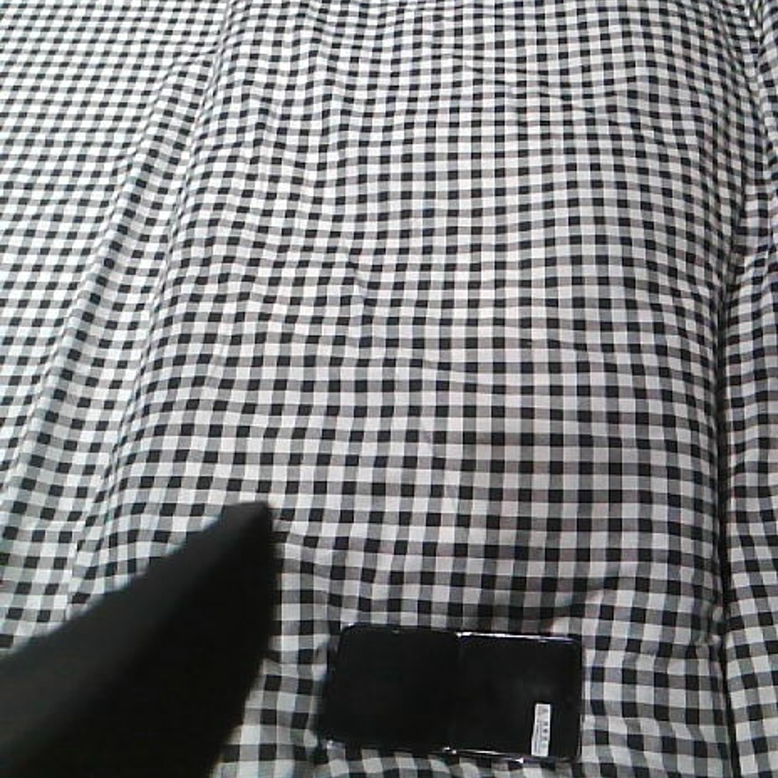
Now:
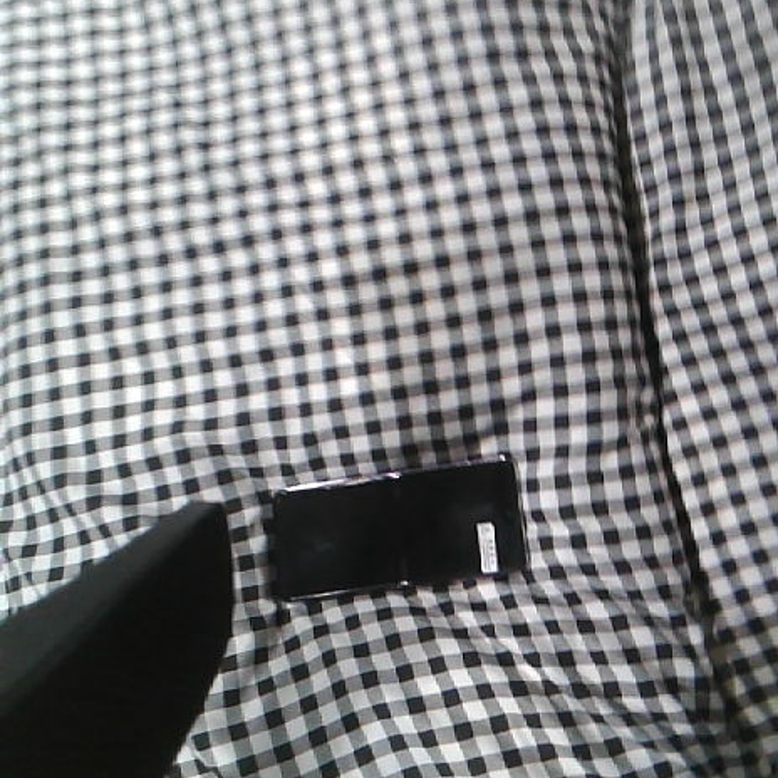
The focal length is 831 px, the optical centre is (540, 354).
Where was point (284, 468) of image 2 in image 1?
[361, 602]
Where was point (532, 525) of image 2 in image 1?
[590, 716]
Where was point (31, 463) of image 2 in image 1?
[130, 541]
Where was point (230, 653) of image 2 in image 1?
[268, 775]
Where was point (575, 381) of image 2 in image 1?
[658, 579]
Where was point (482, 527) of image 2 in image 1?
[539, 707]
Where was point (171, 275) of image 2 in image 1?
[312, 401]
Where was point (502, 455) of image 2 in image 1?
[572, 637]
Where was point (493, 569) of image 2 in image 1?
[543, 753]
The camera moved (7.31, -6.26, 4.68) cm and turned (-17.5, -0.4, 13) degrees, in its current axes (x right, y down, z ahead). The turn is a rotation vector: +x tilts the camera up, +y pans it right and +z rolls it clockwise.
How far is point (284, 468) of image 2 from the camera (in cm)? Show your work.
In image 1: (361, 602)
Lens distortion: small
Without the rotation = (361, 602) rotated by (17.5, 0.4, -13) degrees = (405, 374)
Shift in x = 405 - 284 = 121 px
Pixels from centre = 405 - 540 = -135 px
Depth = (focal length * move right - pixels from centre * move ahead) / shift = (831 * 7.31 - (-135) * 4.68) / 121 = (6074.61 - (-631.8)) / 121 = 6706.41 / 121 = 55.4 cm
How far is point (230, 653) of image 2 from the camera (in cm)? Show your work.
In image 1: (268, 775)
Lens distortion: small
Without the rotation = (268, 775) rotated by (17.5, 0.4, -13) degrees = (366, 535)
Shift in x = 366 - 230 = 136 px
Pixels from centre = 366 - 540 = -174 px
Depth = (focal length * move right - pixels from centre * move ahead) / shift = (831 * 7.31 - (-174) * 4.68) / 136 = (6074.61 - (-814.32)) / 136 = 6888.93 / 136 = 50.7 cm
